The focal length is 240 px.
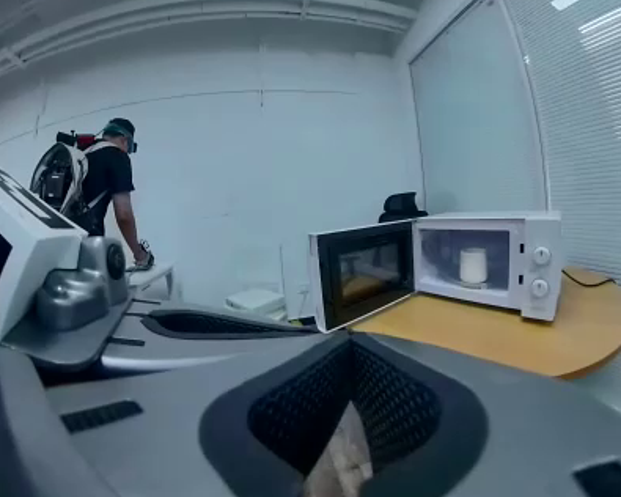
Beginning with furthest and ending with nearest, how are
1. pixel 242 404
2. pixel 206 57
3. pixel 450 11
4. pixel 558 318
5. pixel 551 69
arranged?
pixel 206 57 → pixel 450 11 → pixel 551 69 → pixel 558 318 → pixel 242 404

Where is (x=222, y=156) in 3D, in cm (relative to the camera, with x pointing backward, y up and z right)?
(-197.7, 78.8, -79.2)

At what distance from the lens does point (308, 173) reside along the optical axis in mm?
2076

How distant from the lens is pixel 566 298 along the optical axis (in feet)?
1.546

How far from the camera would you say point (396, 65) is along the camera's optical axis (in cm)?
195.2

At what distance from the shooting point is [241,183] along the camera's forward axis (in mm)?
2021

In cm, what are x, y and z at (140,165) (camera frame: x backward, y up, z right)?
(-189.6, 69.6, -155.7)

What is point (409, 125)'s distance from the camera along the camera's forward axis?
6.414 feet

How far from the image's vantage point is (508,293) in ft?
1.631

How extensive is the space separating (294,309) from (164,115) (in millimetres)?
2148

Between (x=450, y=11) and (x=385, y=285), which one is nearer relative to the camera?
(x=385, y=285)

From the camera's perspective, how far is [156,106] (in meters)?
1.842

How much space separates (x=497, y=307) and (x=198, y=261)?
2125 mm

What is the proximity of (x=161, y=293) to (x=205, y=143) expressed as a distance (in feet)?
4.278

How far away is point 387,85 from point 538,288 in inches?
97.12

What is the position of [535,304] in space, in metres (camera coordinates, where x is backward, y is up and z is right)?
(-0.416, -0.152, 0.526)

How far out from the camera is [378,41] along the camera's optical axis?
6.526 ft

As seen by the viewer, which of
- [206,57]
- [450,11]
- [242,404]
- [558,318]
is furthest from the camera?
[206,57]

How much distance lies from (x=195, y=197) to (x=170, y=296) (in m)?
0.846

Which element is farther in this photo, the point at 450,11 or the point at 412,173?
the point at 412,173

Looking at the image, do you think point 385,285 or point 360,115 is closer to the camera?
point 385,285

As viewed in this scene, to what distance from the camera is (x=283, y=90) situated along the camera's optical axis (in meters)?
1.975

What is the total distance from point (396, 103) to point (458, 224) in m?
2.129
